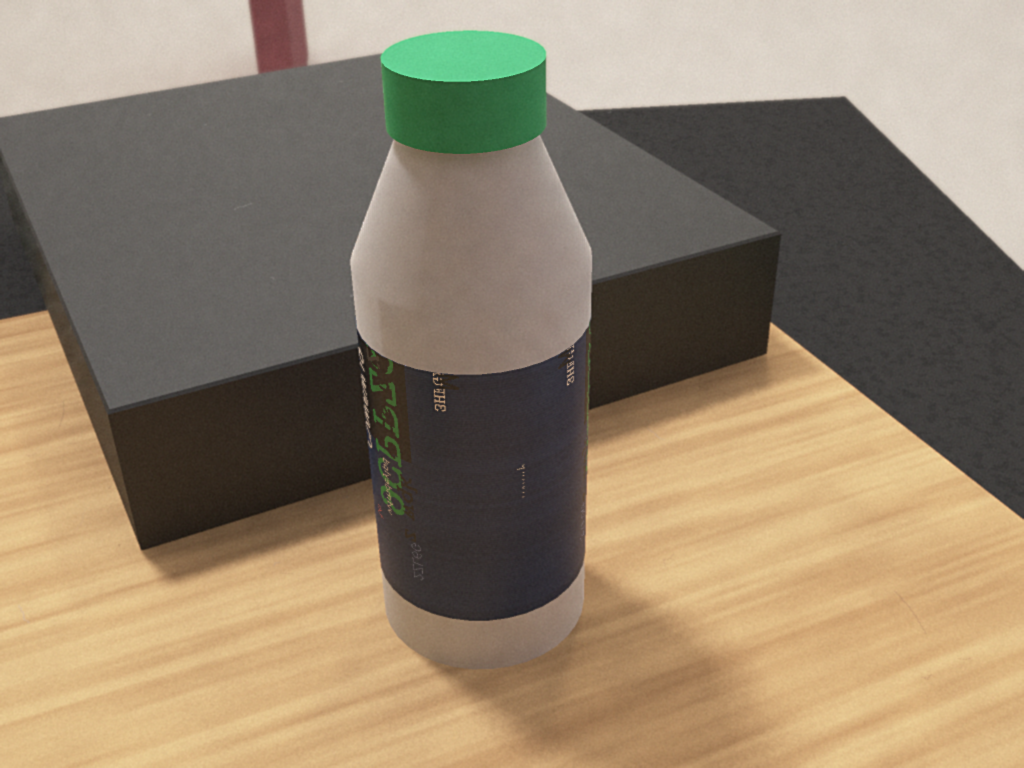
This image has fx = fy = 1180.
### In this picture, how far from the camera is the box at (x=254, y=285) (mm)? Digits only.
327

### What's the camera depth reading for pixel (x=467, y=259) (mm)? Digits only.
213

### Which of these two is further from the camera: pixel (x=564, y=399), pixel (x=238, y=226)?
pixel (x=238, y=226)

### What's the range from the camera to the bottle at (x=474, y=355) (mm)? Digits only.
219

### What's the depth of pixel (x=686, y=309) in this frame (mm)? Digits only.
348

